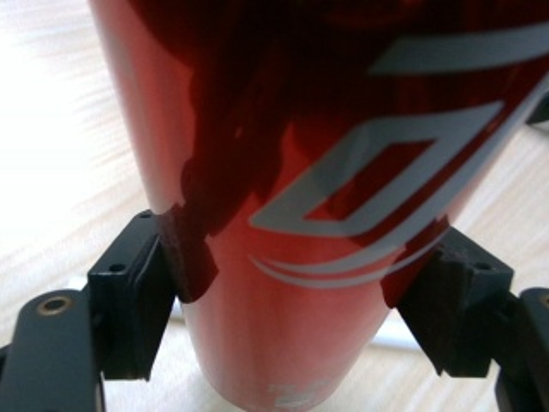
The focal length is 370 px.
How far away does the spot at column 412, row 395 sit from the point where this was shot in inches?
6.6

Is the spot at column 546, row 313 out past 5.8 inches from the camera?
No.

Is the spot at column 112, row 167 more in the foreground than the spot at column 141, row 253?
No.

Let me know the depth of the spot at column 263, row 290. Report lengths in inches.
2.6

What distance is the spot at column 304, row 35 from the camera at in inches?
1.4

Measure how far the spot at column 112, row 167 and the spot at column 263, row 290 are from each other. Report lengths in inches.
7.9

